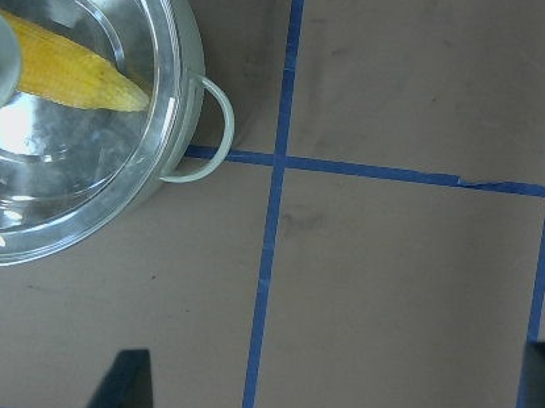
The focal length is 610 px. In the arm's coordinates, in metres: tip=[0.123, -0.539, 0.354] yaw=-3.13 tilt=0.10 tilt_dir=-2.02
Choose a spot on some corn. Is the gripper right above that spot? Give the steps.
Corn: pixel (63, 73)
Where the gripper would land: (284, 202)
Gap right in the image ~ -0.150 m
Gap up in the image ~ 0.102 m
Image right, in the arm's axes = (cos(yaw), sin(yaw)) = (cos(-3.13), sin(-3.13)) = (-1.000, -0.012)
Image up, in the arm's axes = (-sin(yaw), cos(yaw)) = (0.012, -1.000)
Move = gap right * image right + gap up * image up = -0.150 * (-1.000, -0.012) + 0.102 * (0.012, -1.000) = (0.151, -0.100) m
Goal = tip + move = (0.123, -0.539) + (0.151, -0.100) = (0.274, -0.639) m
Distance to move = sqrt(0.151**2 + (-0.100)**2) = 0.181 m
Lined up (within 0.02 m)? 0.181 >= 0.02, so no
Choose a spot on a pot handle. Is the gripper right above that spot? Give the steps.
Pot handle: pixel (207, 83)
Where the gripper would land: (284, 202)
Gap right in the image ~ -0.052 m
Gap up in the image ~ 0.091 m
Image right, in the arm's axes = (cos(yaw), sin(yaw)) = (cos(-3.13), sin(-3.13)) = (-1.000, -0.012)
Image up, in the arm's axes = (-sin(yaw), cos(yaw)) = (0.012, -1.000)
Move = gap right * image right + gap up * image up = -0.052 * (-1.000, -0.012) + 0.091 * (0.012, -1.000) = (0.053, -0.090) m
Goal = tip + move = (0.123, -0.539) + (0.053, -0.090) = (0.176, -0.629) m
Distance to move = sqrt(0.053**2 + (-0.090)**2) = 0.104 m
Lined up (within 0.02 m)? 0.104 >= 0.02, so no
